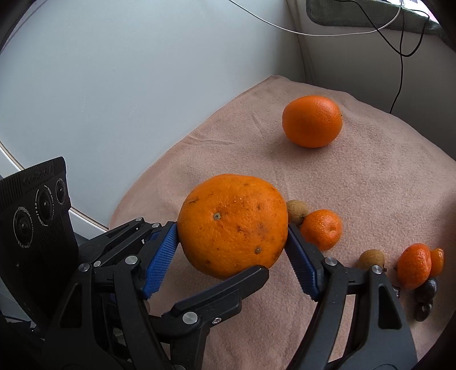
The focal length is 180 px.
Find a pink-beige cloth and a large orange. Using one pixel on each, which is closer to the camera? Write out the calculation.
Pink-beige cloth: at (341, 175), depth ≈ 16.5 cm
Large orange: at (233, 219), depth ≈ 8.9 cm
Compare the depths: 8.9 < 16.5
Closer to the camera: large orange
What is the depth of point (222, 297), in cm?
7.0
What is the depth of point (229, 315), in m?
0.065
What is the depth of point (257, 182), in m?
0.106
